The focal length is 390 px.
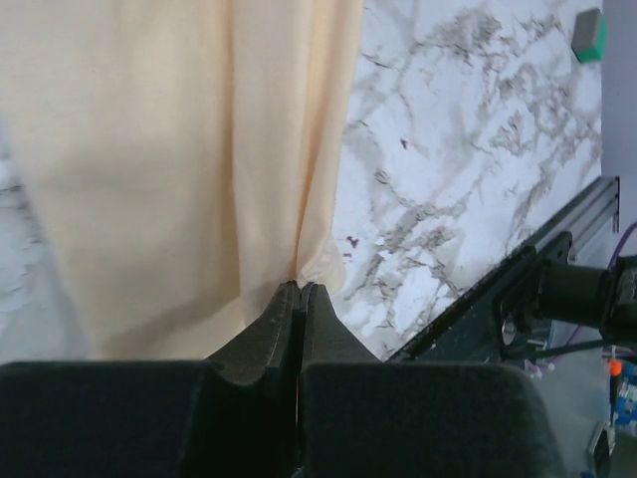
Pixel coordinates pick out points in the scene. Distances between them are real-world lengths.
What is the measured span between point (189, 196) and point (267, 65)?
6.4 cm

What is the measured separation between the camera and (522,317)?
40.3 cm

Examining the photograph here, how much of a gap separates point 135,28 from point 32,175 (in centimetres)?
6.7

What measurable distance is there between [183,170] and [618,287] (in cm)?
39.5

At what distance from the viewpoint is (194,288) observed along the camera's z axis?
0.172 metres

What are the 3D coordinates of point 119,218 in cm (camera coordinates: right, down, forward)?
(-7.8, -1.0, 15.0)

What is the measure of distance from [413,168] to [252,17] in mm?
151

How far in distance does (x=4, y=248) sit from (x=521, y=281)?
1.350 ft

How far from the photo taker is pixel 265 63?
161 mm

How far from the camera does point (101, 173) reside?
144 mm

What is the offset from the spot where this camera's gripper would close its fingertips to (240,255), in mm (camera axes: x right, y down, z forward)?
(-29, -14, 22)

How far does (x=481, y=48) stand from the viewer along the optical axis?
0.317 m

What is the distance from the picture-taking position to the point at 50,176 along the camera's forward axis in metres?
0.135

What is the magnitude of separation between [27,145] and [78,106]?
0.071 ft

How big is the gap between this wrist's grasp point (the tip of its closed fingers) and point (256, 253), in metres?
0.030

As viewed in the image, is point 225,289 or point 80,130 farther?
point 225,289

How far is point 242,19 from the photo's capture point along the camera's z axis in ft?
0.531

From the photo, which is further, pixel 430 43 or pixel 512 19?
pixel 512 19

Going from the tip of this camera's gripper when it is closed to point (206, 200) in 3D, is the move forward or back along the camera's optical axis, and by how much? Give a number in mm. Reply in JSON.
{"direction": "forward", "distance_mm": 21}

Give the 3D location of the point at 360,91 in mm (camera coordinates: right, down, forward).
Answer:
(23, -91, 231)

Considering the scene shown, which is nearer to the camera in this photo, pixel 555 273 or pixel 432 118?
pixel 432 118

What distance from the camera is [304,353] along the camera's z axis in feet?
0.268

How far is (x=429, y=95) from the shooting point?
0.277m

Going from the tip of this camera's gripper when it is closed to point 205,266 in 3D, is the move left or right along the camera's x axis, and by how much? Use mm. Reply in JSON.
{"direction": "left", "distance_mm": 45}

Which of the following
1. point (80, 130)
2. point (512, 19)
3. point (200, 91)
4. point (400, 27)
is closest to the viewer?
point (80, 130)

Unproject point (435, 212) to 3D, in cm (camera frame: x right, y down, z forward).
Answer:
(8.6, -2.4, 29.5)

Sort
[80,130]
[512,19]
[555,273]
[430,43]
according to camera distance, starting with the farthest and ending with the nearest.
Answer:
[555,273] > [512,19] > [430,43] > [80,130]
